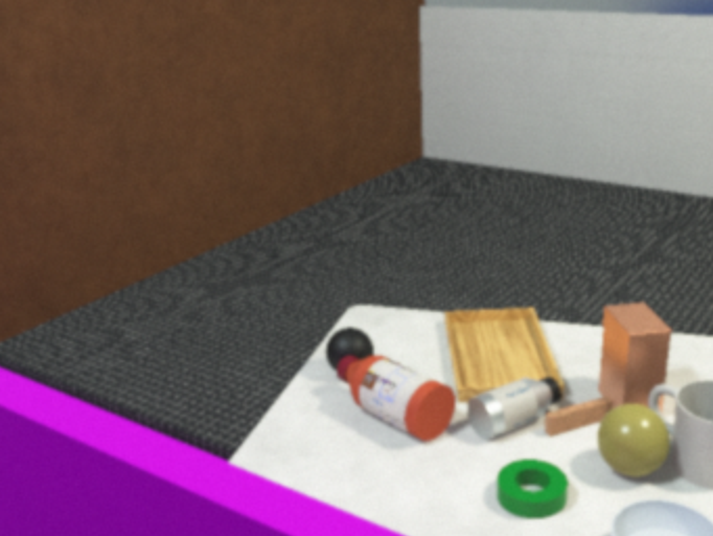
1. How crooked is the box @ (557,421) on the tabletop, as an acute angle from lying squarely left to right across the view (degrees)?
21°.
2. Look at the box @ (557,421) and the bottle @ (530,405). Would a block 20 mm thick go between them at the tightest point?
No.
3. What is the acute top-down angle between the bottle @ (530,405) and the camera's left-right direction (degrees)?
29°.
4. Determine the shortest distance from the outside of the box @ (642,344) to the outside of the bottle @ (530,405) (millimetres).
55 mm.
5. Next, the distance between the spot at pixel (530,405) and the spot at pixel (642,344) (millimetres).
127 mm.
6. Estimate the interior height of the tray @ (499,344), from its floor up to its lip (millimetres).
14 mm.
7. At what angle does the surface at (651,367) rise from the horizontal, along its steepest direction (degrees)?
90°.
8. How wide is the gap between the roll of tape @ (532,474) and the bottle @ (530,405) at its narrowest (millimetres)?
52 mm.
